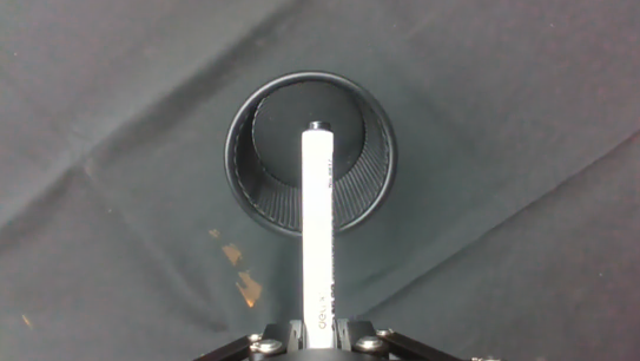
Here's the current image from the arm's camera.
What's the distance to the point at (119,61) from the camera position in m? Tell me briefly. Around 0.351 m.
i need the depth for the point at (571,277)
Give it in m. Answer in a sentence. That's 0.395 m.
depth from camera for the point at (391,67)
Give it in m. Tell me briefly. Somewhere near 0.357 m.
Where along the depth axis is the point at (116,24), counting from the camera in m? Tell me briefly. Estimated at 0.345 m.
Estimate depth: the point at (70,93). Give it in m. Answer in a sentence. That's 0.354 m.
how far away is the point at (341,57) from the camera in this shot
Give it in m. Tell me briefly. 0.355 m, roughly.
